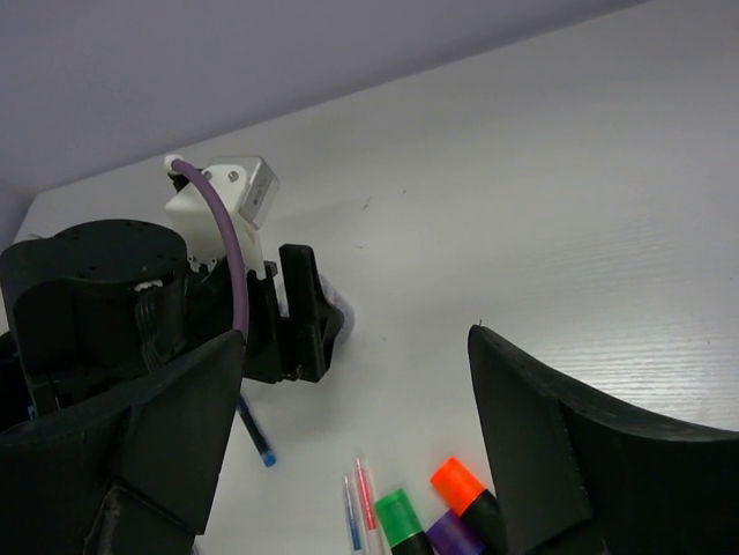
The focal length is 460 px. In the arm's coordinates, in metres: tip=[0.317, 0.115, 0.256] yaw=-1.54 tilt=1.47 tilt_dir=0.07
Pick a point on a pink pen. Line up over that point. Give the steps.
Pink pen: at (375, 540)
Spot straight below the gripper: (492, 471)
Offset right in the picture ≈ -0.091 m
Offset up in the picture ≈ -0.040 m
Picture right, in the arm's axes = (cos(yaw), sin(yaw)) = (cos(-1.54), sin(-1.54)) = (0.031, -1.000)
Picture up, in the arm's axes = (-sin(yaw), cos(yaw)) = (1.000, 0.031)
Move = offset right · picture right + offset up · picture up = -0.091 · (0.031, -1.000) + (-0.040) · (1.000, 0.031) = (-0.043, 0.090) m
Target = tip + move = (0.317, 0.115) + (-0.043, 0.090) = (0.274, 0.205) m
Length of the move = √((-0.043)² + 0.090²) = 0.100 m
Lined up before the move (within 0.02 m)? 0.100 ≥ 0.02, so no
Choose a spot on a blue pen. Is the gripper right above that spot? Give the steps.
Blue pen: at (352, 523)
Spot straight below the gripper: (492, 471)
Offset right in the picture ≈ -0.109 m
Offset up in the picture ≈ -0.029 m
Picture right, in the arm's axes = (cos(yaw), sin(yaw)) = (cos(-1.54), sin(-1.54)) = (0.031, -1.000)
Picture up, in the arm's axes = (-sin(yaw), cos(yaw)) = (1.000, 0.031)
Move = offset right · picture right + offset up · picture up = -0.109 · (0.031, -1.000) + (-0.029) · (1.000, 0.031) = (-0.032, 0.108) m
Target = tip + move = (0.317, 0.115) + (-0.032, 0.108) = (0.285, 0.223) m
Length of the move = √((-0.032)² + 0.108²) = 0.113 m
Lined up (within 0.02 m)? 0.113 ≥ 0.02, so no
